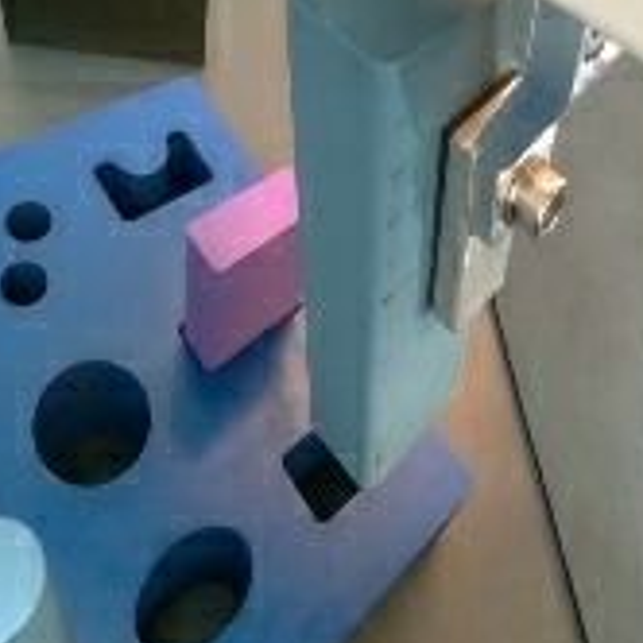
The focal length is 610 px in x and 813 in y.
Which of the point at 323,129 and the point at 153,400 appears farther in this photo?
the point at 153,400

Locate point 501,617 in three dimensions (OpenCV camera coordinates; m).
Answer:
(0.091, 0.112, 0.293)

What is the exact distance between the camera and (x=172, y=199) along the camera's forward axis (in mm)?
338

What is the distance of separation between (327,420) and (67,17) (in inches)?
12.49

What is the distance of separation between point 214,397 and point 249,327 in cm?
2.7

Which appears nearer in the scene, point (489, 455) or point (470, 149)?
point (470, 149)

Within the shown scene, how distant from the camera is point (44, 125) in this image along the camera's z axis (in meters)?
0.38

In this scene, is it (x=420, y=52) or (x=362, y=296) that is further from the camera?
(x=362, y=296)

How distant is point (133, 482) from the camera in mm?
237

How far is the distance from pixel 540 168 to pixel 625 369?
25.9 centimetres

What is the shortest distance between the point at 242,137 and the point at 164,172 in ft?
0.33

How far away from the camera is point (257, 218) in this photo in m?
0.24

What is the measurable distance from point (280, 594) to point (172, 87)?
8.49 inches

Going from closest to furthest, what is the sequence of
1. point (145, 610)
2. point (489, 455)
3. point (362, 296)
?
point (362, 296), point (145, 610), point (489, 455)

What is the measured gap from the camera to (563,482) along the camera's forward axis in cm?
32.4

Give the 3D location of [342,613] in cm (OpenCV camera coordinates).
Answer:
(0.8, 8.5, 22.9)

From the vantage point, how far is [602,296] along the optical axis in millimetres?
345

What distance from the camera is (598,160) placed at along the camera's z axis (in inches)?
14.79

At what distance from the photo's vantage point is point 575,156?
1.267ft

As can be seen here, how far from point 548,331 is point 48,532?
27.6 centimetres

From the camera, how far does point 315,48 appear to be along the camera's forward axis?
0.11 metres

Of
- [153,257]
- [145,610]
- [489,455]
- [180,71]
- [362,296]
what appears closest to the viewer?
[362,296]

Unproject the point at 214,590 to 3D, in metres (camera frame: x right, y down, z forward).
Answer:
(-0.047, 0.090, 0.269)
